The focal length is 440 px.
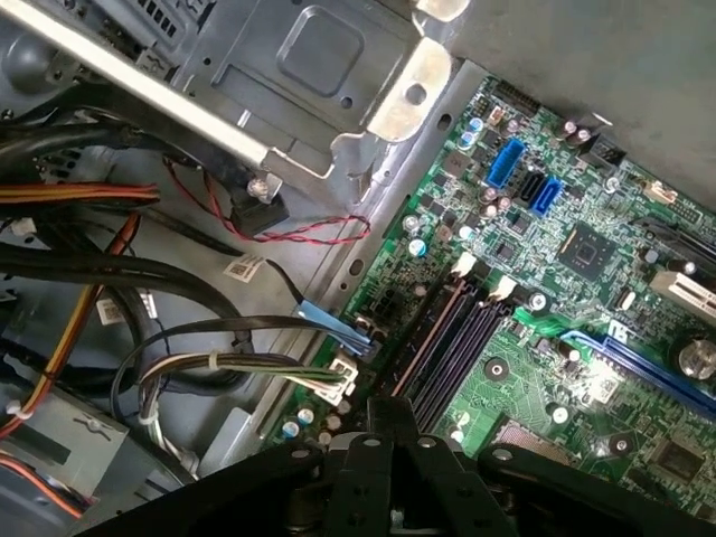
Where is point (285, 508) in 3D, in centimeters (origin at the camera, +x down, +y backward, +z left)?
(5.2, -9.8, 1.6)

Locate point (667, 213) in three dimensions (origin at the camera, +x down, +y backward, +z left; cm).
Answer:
(-2.9, -21.2, -14.9)

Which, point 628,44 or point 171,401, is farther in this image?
point 171,401

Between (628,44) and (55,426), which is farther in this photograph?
(55,426)

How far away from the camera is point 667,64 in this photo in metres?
0.143

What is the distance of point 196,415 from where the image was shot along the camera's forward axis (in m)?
0.232

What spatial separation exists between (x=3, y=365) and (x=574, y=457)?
0.854ft

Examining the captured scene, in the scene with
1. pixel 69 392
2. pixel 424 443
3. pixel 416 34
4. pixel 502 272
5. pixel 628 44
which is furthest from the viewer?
pixel 502 272

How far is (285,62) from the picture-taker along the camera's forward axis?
0.729 feet

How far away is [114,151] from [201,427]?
0.150 m

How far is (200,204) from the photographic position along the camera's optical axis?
220mm

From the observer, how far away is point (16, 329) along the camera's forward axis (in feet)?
0.753

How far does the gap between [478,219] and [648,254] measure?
0.083 m

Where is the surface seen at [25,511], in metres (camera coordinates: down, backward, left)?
(0.114, -0.210, 0.160)

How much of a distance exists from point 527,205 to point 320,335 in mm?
119

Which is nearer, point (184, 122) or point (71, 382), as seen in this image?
point (184, 122)

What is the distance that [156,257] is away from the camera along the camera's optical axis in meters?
0.225

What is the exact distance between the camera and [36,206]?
16.7 cm

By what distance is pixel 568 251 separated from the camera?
21.2cm

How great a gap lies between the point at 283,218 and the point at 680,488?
23.9 cm

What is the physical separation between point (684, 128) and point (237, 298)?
20.8 cm

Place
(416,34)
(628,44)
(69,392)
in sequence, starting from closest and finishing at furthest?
1. (416,34)
2. (628,44)
3. (69,392)

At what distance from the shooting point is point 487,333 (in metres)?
0.210
